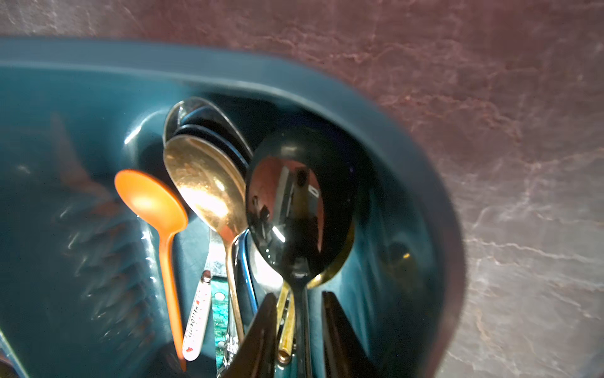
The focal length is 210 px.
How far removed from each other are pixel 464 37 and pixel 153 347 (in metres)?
0.27

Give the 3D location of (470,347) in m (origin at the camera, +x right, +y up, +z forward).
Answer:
(0.106, -0.093, 0.130)

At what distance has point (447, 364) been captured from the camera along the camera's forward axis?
137 mm

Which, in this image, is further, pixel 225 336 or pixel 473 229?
pixel 225 336

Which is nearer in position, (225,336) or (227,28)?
(227,28)

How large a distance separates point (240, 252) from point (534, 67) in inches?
5.81

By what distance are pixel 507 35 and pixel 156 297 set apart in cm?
23.9

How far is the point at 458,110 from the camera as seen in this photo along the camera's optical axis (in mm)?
90

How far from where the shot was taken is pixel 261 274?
0.12 m

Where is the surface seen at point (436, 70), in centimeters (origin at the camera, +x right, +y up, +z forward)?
(5.7, 4.3, 8.6)

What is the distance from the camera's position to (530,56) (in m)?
0.08

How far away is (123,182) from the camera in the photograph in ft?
0.36

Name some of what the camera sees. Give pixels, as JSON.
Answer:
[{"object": "dark teal storage box", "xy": [392, 147]}, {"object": "glossy black spoon", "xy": [294, 202]}]

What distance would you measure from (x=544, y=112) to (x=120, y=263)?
22.9 centimetres

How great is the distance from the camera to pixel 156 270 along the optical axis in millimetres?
151

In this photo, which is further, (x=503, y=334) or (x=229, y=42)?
(x=503, y=334)

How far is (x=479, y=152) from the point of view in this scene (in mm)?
93

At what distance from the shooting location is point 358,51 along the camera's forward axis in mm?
89
